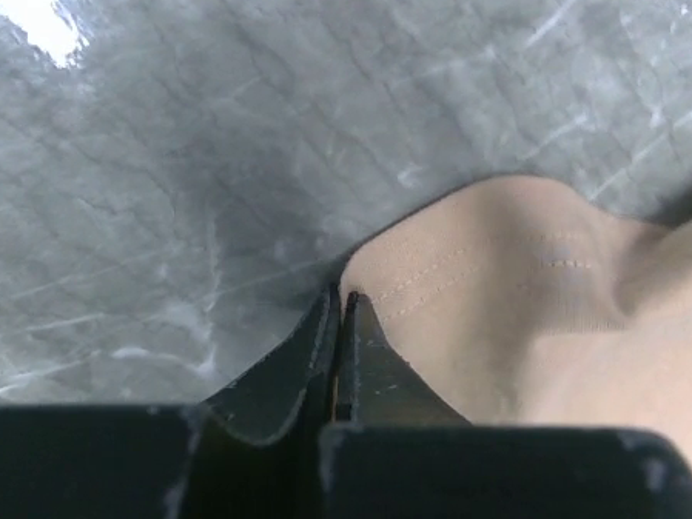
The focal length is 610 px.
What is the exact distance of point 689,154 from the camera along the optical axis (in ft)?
0.512

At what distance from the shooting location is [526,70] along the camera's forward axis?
135 millimetres

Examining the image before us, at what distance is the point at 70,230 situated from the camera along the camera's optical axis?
13.0cm

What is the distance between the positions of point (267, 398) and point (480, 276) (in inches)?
3.44

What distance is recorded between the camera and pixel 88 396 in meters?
0.151

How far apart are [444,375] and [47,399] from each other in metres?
0.102

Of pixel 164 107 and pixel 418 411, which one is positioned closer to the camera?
pixel 418 411

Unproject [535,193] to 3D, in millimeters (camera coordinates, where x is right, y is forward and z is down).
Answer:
(48, 149, -17)

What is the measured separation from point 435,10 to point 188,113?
56 mm

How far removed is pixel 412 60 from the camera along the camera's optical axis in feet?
0.420

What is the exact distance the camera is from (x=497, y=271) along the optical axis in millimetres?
156

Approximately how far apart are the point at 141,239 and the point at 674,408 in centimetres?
18.2

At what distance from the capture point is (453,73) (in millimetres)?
131

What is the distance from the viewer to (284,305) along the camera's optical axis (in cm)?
15.1

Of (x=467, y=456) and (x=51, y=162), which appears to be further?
(x=51, y=162)

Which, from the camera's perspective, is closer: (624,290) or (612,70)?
(612,70)

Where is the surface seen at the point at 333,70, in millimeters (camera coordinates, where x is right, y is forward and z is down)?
(-3, 125, -40)

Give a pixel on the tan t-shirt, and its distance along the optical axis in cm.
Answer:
(620, 368), 18.6 cm
